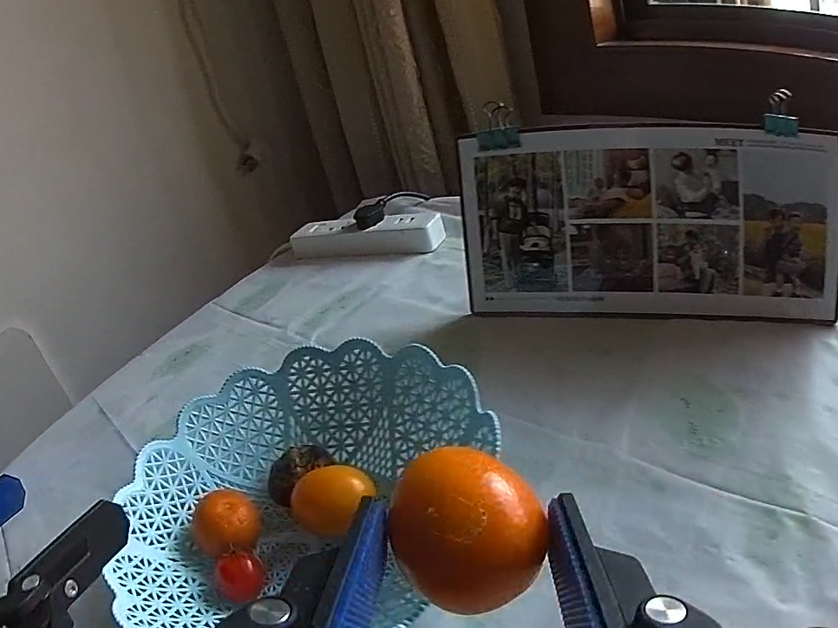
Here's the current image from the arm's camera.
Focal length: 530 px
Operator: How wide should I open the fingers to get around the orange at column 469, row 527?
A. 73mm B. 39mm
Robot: B.
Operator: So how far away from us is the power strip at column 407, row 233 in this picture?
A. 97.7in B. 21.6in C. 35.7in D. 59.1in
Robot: B.
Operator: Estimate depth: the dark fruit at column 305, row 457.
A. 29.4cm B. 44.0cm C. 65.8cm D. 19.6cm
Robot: A.
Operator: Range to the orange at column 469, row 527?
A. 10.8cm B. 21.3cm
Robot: A.
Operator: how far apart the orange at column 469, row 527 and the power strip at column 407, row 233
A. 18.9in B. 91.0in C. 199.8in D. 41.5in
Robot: A.
